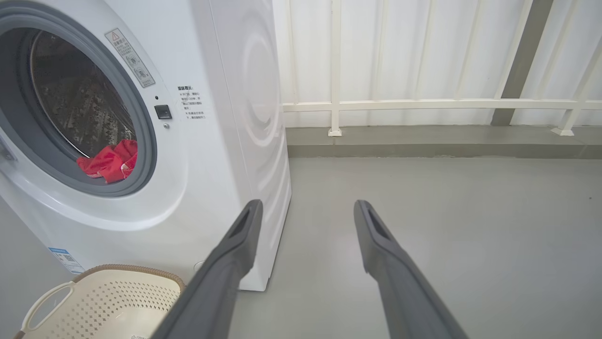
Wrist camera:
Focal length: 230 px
### Estimate the camera's range to pixel 510,64.
A) 39.9 inches B) 23.7 inches
A

### What's the camera's distance to pixel 461,91?
A) 26.4 inches B) 43.3 inches
B

### closest to cam between pixel 343,144 and pixel 354,261?
A) pixel 343,144 B) pixel 354,261
B

### Could you estimate how far pixel 511,28 is from the camera?
A) 38.1 inches B) 24.2 inches
A

### Depth of pixel 330,24 from the viewer?
A) 42.5 inches B) 22.1 inches
A

